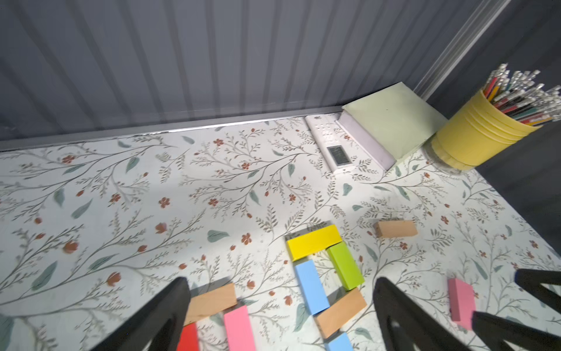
Input: Is 'go right' good advice for getting the gripper to the yellow block at pixel <314, 242>, judging by the camera view? Format: JSON
Output: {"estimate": "yes"}
Input: If you nudge a selection box from the plain tan block at pixel <217, 300> to the light blue block at pixel <306, 272> on this image using arrow keys, do you press right or left? Format: JSON
Output: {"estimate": "right"}
Input: Asked which side of the plain tan block at pixel <217, 300> the light blue block at pixel <306, 272> is on, which answer would be the truth, left or right? Format: JSON
Output: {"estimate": "right"}
Input: Measuring the gap starting at the gripper and ending at the yellow block at pixel <314, 242>, which direction would the ruler point, from the camera's view, left or right? Format: JSON
Output: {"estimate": "right"}
Input: If a banner gradually covered the image from the bottom up, which of the yellow block at pixel <314, 242> or the plain tan block at pixel <217, 300> would be hidden first? Format: JSON
Output: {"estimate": "the plain tan block"}
